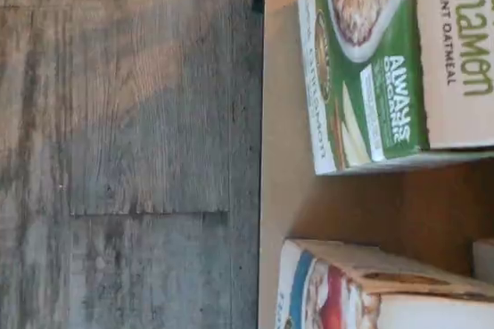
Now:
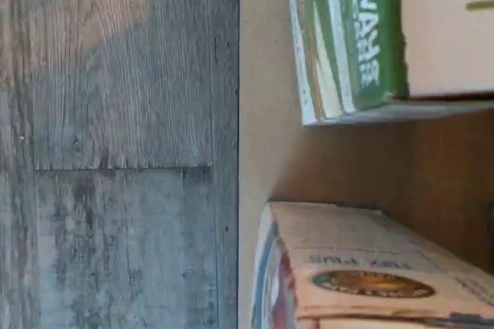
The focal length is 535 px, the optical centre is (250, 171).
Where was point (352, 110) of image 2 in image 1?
[381, 158]
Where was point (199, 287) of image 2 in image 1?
[215, 321]
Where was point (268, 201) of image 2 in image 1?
[286, 238]
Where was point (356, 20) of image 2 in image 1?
[391, 100]
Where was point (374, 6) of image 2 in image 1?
[406, 92]
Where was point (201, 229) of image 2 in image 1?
[218, 268]
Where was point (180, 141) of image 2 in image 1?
[201, 189]
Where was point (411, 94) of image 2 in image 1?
[431, 148]
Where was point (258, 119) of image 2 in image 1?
[277, 170]
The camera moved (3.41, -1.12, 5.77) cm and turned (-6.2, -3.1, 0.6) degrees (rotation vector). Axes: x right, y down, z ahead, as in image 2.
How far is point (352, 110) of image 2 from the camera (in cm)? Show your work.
In image 1: (381, 158)
Lens distortion: small
Without the rotation = (381, 158) rotated by (6.2, 3.1, -0.6) degrees = (413, 97)
Shift in x = 413 - 352 = 61 px
Pixels from centre = 413 - 250 = 163 px
Depth = (focal length * move right - pixels from centre * move ahead) / shift = (535 * 3.41 - 163 * 5.77) / 61 = (1824.35 - 940.51) / 61 = 883.84 / 61 = 14.5 cm
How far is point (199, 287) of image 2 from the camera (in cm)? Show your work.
In image 1: (215, 321)
Lens distortion: small
Without the rotation = (215, 321) rotated by (6.2, 3.1, -0.6) degrees = (246, 260)
Shift in x = 246 - 199 = 47 px
Pixels from centre = 246 - 250 = -4 px
Depth = (focal length * move right - pixels from centre * move ahead) / shift = (535 * 3.41 - (-4) * 5.77) / 47 = (1824.35 - (-23.08)) / 47 = 1847.43 / 47 = 39.3 cm
